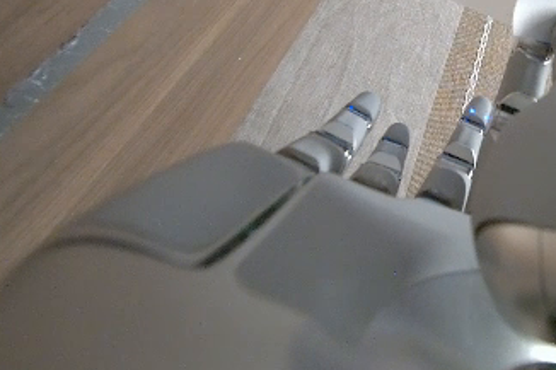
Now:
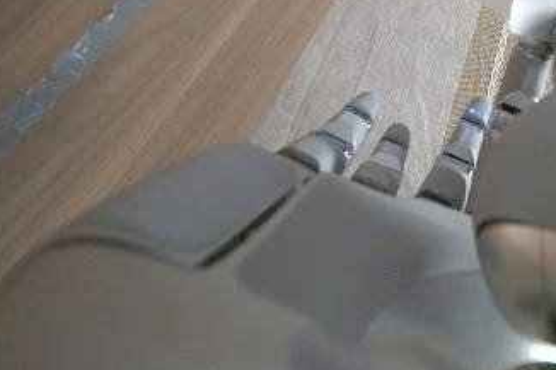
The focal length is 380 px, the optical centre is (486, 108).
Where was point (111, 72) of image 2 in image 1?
[71, 97]
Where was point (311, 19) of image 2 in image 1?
[285, 38]
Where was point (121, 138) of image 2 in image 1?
[79, 163]
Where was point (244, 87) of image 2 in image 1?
[213, 107]
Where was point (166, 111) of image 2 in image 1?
[128, 134]
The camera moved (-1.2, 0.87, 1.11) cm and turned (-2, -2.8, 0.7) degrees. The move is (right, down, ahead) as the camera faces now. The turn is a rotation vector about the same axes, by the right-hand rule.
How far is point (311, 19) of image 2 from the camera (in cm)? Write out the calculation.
Same point in image 1: (285, 38)
Lens distortion: small, but non-square pixels can throw off triangulation
Depth by eye ≈ 53.5 cm
